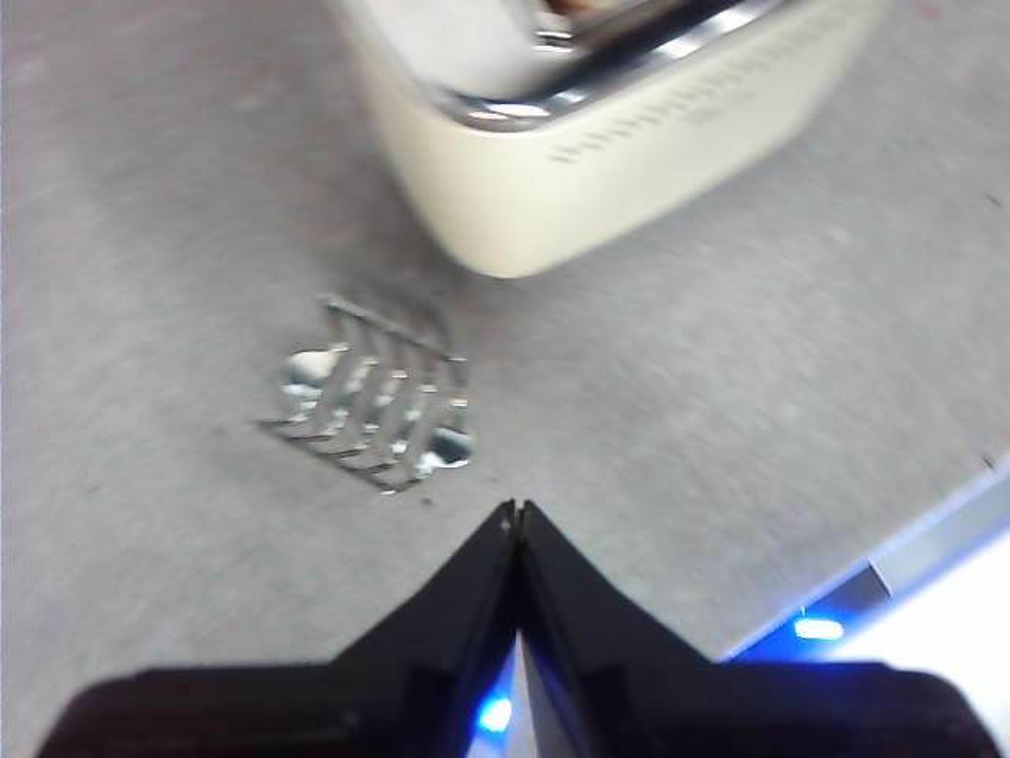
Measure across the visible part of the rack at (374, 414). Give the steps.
Actual size ≈ 11.3 cm
Edges: (301, 351), (471, 444)
Size in the image = √((471 − 301)² + (444 − 351)²) = 194 px
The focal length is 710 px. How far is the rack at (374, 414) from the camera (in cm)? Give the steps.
Distance = focal length × actual size / size in the image = 710 × 11.3 / 194 = 41.4 cm
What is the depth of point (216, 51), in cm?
46.4
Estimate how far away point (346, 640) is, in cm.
38.3
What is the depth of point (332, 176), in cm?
44.4
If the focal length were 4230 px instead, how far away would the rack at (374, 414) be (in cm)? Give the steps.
Distance = focal length × actual size / size in the image = 4230 × 11.3 / 194 = 246.4 cm
